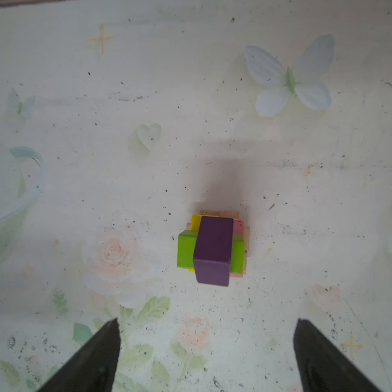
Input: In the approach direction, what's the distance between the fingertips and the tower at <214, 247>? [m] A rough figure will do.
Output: 0.08 m
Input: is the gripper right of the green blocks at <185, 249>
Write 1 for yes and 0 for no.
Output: 1
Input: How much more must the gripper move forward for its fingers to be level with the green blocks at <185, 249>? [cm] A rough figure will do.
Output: 10 cm
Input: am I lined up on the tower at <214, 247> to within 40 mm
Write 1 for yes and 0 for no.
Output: 1
